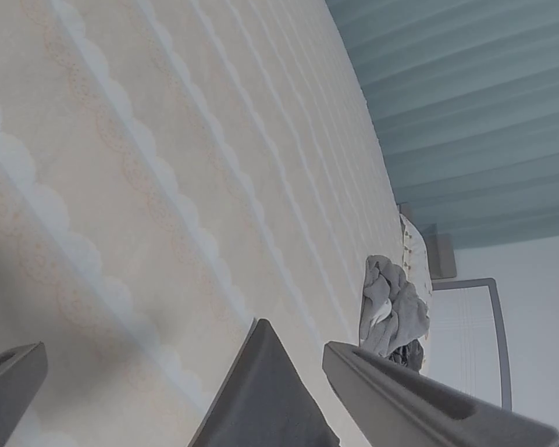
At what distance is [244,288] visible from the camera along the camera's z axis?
0.244m

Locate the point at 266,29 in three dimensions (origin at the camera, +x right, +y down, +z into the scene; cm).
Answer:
(-0.4, -27.0, 38.2)

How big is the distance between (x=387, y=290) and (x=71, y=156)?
2.102 feet

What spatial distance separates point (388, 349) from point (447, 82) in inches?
50.31

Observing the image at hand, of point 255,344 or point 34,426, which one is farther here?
point 255,344

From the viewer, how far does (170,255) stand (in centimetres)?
17.6

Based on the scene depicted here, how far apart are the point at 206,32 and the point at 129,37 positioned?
0.104 metres

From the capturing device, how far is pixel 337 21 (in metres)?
1.258

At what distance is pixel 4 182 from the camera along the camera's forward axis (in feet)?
0.297

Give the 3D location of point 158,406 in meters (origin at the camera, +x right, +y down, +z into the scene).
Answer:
(-0.064, 0.110, 0.154)

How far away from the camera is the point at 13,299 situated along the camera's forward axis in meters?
0.090

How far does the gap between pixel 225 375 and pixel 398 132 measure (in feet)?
5.104

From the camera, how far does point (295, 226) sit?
350mm

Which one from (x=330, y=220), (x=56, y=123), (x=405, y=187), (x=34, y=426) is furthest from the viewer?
(x=405, y=187)

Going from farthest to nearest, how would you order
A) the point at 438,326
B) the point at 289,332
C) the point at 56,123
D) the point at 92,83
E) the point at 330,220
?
1. the point at 438,326
2. the point at 330,220
3. the point at 289,332
4. the point at 92,83
5. the point at 56,123

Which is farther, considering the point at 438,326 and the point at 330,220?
the point at 438,326

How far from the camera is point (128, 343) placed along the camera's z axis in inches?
5.56

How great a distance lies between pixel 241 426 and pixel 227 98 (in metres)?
0.272

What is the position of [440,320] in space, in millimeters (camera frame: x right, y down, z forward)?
(799, 464, 1442)

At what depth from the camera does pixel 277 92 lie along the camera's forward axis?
14.38 inches

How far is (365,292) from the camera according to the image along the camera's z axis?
0.610 metres

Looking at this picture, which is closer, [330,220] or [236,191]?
[236,191]

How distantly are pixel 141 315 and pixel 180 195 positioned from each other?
0.082 metres
